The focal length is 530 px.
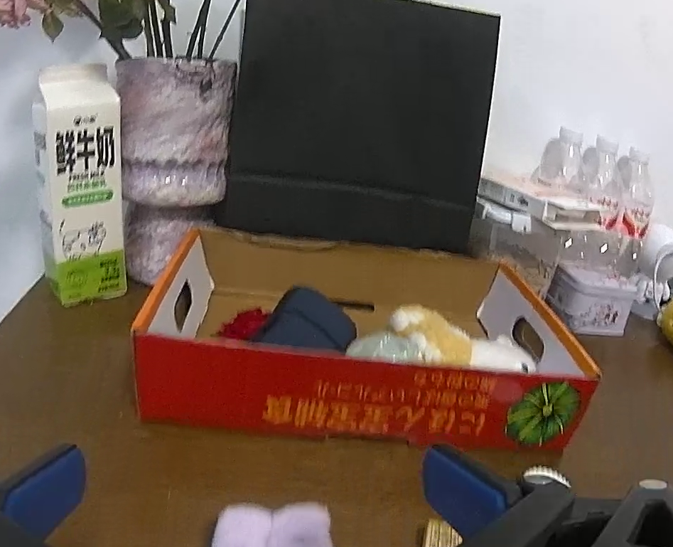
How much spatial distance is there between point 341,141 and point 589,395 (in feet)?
1.058

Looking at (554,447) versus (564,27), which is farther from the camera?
(564,27)

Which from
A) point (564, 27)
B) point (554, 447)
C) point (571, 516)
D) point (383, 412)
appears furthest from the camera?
point (564, 27)

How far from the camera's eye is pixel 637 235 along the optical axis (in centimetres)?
64.8

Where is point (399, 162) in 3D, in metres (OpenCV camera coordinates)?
(0.064, -0.110, 0.521)

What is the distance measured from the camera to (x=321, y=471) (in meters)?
0.322

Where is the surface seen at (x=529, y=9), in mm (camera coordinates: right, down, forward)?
(252, -330, 578)

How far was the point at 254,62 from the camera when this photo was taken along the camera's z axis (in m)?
0.477

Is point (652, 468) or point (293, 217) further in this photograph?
point (293, 217)

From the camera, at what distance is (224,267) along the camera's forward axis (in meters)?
0.531

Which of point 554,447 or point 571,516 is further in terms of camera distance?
point 554,447

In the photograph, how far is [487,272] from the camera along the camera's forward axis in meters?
0.549

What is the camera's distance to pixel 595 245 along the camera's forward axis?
649mm

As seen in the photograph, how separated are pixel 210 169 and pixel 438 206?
23.0cm

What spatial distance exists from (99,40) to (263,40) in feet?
0.720

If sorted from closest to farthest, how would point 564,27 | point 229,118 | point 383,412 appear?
1. point 383,412
2. point 229,118
3. point 564,27

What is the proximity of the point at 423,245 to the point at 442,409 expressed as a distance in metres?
0.236

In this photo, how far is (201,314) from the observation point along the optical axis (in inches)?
18.81

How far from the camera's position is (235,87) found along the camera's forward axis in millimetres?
499

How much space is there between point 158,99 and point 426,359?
0.328m

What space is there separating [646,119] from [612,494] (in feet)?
1.783

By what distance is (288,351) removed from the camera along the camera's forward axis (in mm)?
317

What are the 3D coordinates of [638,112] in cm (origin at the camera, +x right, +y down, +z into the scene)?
(43.0, -23.0, 63.6)
